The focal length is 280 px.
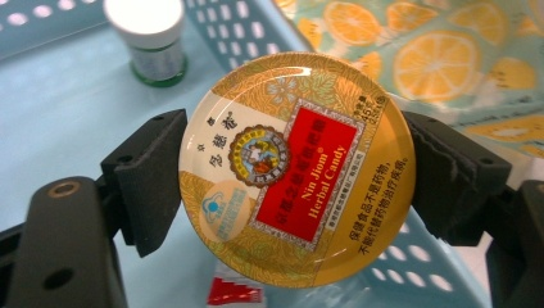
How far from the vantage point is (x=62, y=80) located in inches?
7.41

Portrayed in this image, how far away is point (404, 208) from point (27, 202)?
0.204 m

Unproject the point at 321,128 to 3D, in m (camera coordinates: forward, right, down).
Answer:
(0.075, 0.013, -0.007)

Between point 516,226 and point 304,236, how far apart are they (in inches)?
1.91

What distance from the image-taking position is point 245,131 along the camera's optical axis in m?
0.076

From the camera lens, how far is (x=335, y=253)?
76 mm

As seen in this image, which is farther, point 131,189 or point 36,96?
point 36,96

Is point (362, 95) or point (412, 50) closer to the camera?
point (362, 95)

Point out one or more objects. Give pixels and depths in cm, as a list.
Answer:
- Nin Jiom herbal candy tin [295,168]: 7.6 cm
- blue basket [57,122]: 18.0 cm

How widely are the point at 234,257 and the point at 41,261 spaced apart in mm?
42

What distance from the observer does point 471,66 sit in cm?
18.1

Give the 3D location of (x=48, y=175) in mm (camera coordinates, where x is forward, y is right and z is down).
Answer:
(170, -138, 13)

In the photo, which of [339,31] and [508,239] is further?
[339,31]

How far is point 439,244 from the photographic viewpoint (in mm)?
115

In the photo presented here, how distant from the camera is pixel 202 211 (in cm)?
7.6

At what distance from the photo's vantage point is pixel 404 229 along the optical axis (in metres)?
0.127

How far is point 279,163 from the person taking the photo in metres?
0.076

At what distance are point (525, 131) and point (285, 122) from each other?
19.3 centimetres
